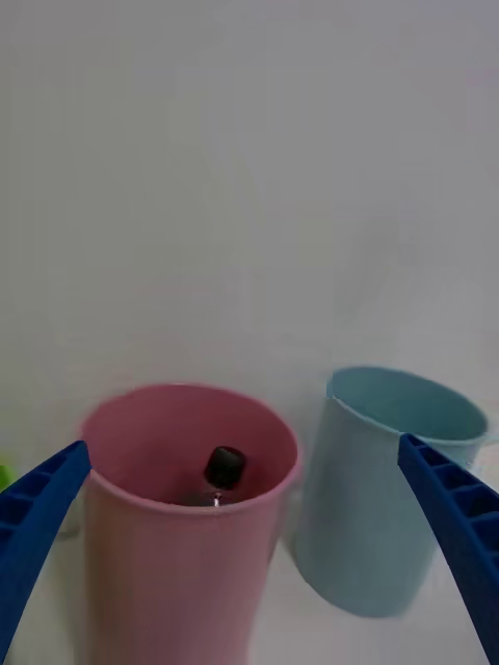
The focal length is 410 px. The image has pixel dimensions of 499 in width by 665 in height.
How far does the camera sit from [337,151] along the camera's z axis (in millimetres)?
431

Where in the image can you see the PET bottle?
(220,472)

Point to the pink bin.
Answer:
(177, 551)

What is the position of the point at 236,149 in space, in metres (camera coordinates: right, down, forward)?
(-0.011, -0.182, 0.399)

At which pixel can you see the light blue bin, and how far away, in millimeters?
(391,489), 370 millimeters

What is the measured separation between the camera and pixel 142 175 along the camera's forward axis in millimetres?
372

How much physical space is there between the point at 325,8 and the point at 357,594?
1.899 feet

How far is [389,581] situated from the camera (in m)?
0.40

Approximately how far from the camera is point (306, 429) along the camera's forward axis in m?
0.55

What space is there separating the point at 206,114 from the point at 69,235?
0.568 feet

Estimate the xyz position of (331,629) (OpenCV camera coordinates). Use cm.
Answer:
(8.3, 29.3, 40.2)

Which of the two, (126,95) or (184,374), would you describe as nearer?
(126,95)

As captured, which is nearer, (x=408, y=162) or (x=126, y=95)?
(x=126, y=95)

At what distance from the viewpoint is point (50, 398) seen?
401mm

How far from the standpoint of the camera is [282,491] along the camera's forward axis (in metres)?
0.26

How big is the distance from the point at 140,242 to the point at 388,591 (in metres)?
0.42

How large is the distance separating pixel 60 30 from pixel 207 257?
22.0 centimetres

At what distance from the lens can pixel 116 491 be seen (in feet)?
0.78

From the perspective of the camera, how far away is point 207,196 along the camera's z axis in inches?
15.52

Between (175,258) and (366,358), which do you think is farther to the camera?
(366,358)
